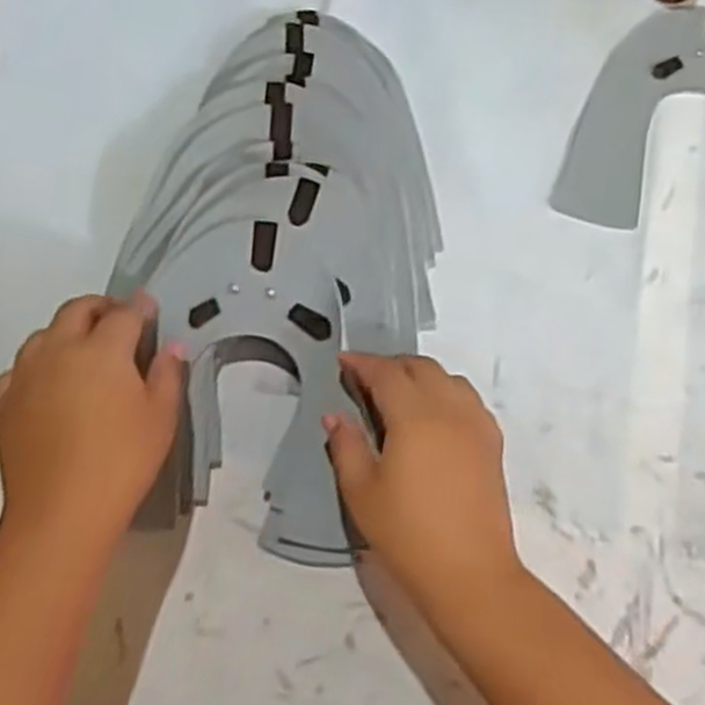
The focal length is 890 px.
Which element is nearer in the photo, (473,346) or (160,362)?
(160,362)

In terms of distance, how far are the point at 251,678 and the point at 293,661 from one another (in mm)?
23

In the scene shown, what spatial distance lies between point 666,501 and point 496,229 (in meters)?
0.176

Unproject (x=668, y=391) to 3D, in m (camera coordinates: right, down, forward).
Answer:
(0.177, 0.020, 0.503)

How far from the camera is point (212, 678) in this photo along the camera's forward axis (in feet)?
1.566

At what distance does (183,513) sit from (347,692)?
0.121 metres

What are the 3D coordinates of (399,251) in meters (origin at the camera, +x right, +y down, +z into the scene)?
(0.027, -0.058, 0.499)

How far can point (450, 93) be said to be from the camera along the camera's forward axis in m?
0.539

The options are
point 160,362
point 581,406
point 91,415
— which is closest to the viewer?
point 91,415

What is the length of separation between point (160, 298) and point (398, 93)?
0.191m

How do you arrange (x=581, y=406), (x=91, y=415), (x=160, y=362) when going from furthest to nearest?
(x=581, y=406) → (x=160, y=362) → (x=91, y=415)

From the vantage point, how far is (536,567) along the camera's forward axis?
48.2cm

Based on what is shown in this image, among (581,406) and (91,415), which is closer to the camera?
(91,415)

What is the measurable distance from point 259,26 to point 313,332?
0.213 meters

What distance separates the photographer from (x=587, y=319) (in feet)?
1.687

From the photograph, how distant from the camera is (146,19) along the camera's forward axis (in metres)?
0.551

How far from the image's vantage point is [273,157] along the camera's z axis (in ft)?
1.653

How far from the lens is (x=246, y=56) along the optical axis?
51.9 cm

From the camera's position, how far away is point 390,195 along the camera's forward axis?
50.6cm

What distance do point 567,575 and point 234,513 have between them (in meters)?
0.177

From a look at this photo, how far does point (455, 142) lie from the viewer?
535 millimetres

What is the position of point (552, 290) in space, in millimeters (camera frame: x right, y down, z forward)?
(117, -38, 520)

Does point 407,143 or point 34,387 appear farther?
point 407,143
